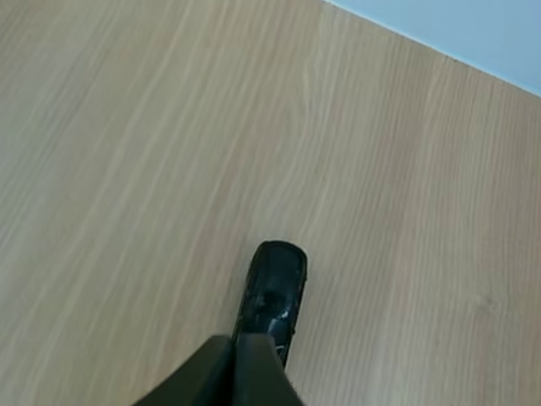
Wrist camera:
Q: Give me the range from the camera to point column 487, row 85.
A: 36.8cm
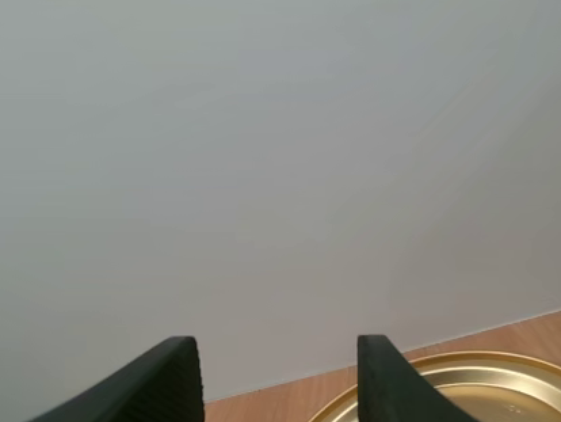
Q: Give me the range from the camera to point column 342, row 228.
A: 40.7cm
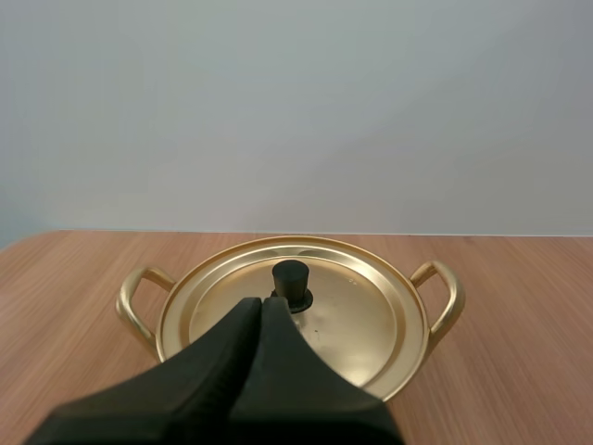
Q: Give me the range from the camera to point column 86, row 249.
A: 41.1cm
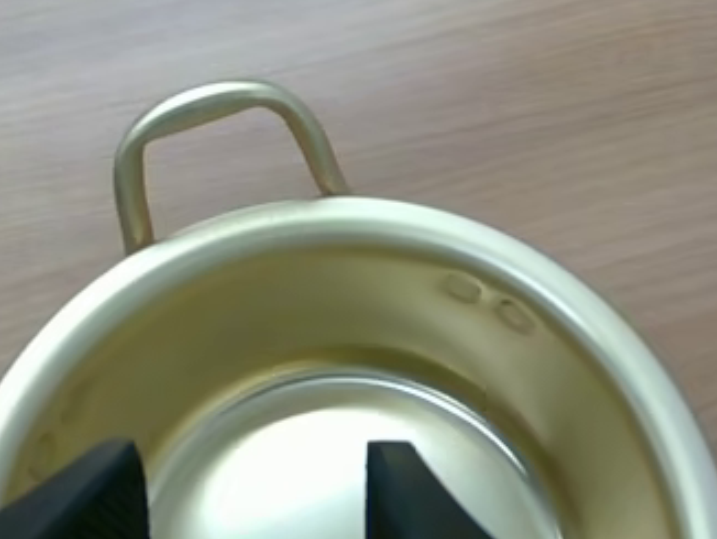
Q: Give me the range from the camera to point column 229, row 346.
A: 23.0cm
